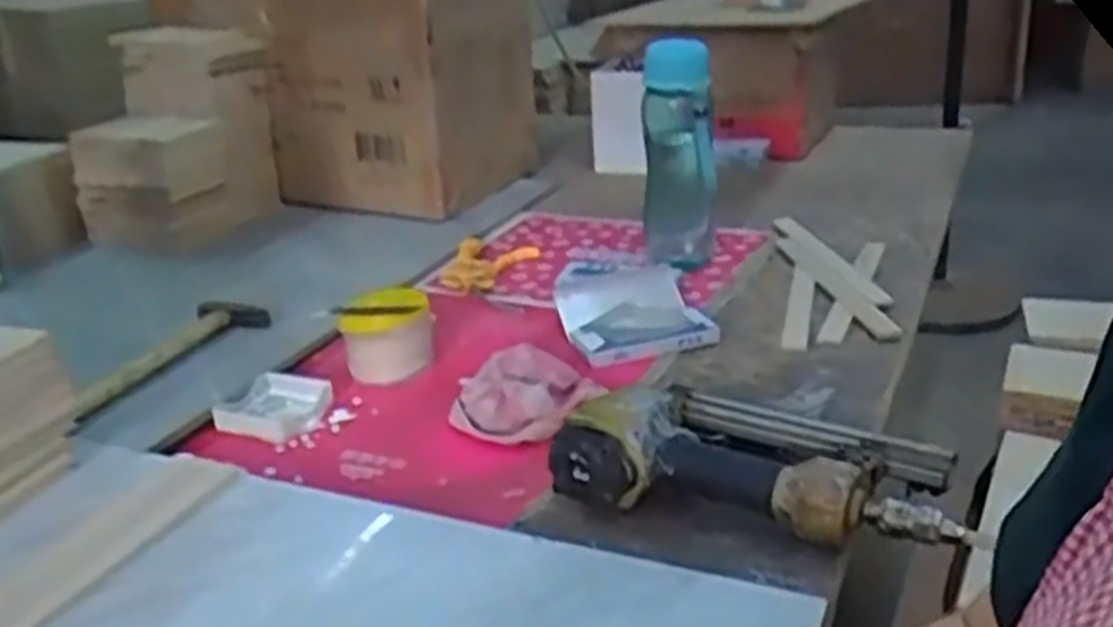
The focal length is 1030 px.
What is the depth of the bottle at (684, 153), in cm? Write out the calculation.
Opposite edges: (678, 38), (683, 268)
Physical size ≈ 24.5 cm
Apparent size = sqrt((683 - 678)^2 + (268 - 38)^2) = 230 px
Distance = focal length * physical size / apparent size = 1030 * 24.5 / 230 = 109.7 cm
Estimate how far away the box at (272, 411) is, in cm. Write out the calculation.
Opposite edges: (214, 404), (321, 420)
Physical size ≈ 9.1 cm
Apparent size = sqrt((321 - 214)^2 + (420 - 404)^2) = 108 px
Distance = focal length * physical size / apparent size = 1030 * 9.1 / 108 = 86.8 cm
